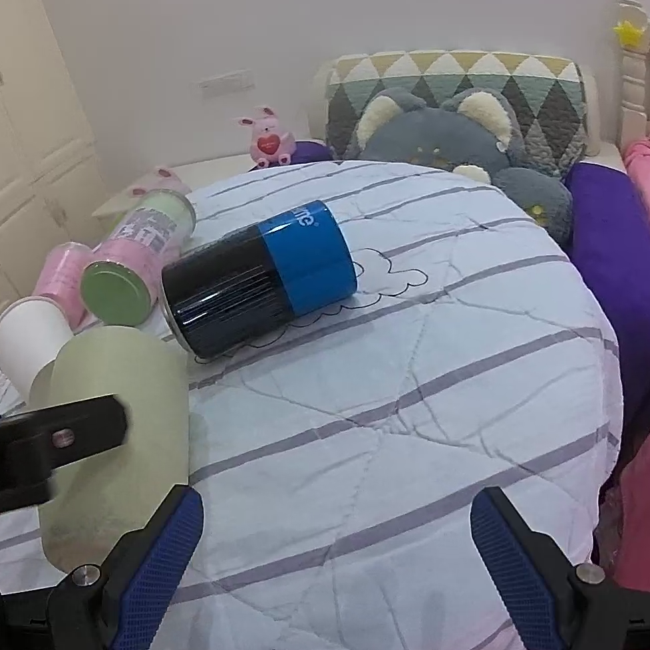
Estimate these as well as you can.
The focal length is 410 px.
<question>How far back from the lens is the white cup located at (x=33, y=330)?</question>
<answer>22.7 centimeters or so.</answer>
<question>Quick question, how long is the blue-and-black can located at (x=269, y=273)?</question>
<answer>10.8 centimeters end to end.</answer>
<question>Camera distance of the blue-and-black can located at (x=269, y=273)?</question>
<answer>21.7 centimeters or so.</answer>
